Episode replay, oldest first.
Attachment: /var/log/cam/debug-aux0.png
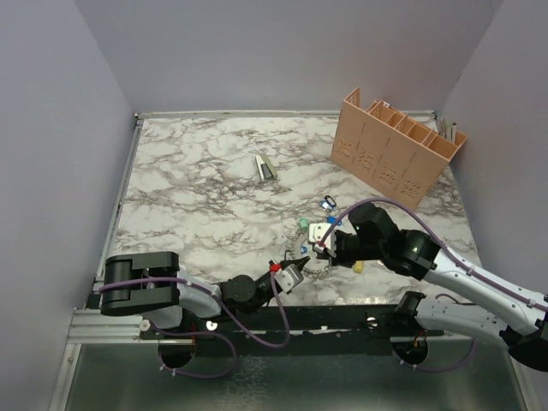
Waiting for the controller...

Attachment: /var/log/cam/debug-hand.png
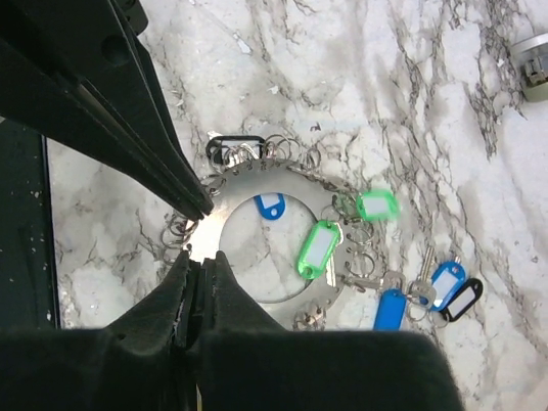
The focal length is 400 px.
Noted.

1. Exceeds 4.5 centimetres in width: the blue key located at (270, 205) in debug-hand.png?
No.
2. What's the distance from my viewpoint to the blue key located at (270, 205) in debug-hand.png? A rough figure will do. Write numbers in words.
Thirty-two centimetres.
